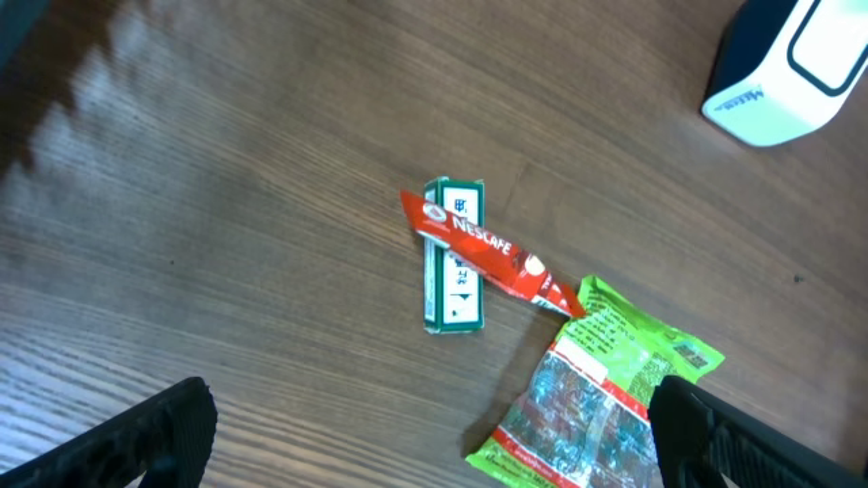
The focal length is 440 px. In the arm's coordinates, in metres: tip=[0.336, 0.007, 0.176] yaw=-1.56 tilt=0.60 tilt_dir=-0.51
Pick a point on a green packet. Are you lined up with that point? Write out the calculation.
Green packet: at (643, 350)
Going straight down, the gripper lands at: (334, 314)
Gap right in the image ≈ 0.220 m
Gap up in the image ≈ -0.029 m
Image right, in the arm's axes = (cos(yaw), sin(yaw)) = (cos(-1.56), sin(-1.56)) = (0.011, -1.000)
Image up, in the arm's axes = (-sin(yaw), cos(yaw)) = (1.000, 0.011)
Move = gap right · image right + gap up · image up = 0.220 · (0.011, -1.000) + (-0.029) · (1.000, 0.011) = (-0.027, -0.220) m
Target = tip + move = (0.336, 0.007) + (-0.027, -0.220) = (0.309, -0.213) m
Distance to move = √((-0.027)² + (-0.220)²) = 0.222 m
Lined up (within 0.02 m)? 0.222 ≥ 0.02, so no
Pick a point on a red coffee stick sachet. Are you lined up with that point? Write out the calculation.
Red coffee stick sachet: at (502, 262)
Going straight down, the gripper lands at: (334, 314)
Gap right in the image ≈ 0.101 m
Gap up in the image ≈ 0.034 m
Image right, in the arm's axes = (cos(yaw), sin(yaw)) = (cos(-1.56), sin(-1.56)) = (0.011, -1.000)
Image up, in the arm's axes = (-sin(yaw), cos(yaw)) = (1.000, 0.011)
Move = gap right · image right + gap up · image up = 0.101 · (0.011, -1.000) + 0.034 · (1.000, 0.011) = (0.035, -0.101) m
Target = tip + move = (0.336, 0.007) + (0.035, -0.101) = (0.371, -0.094) m
Distance to move = √(0.035² + (-0.101)²) = 0.107 m
Lined up (within 0.02 m)? 0.107 ≥ 0.02, so no
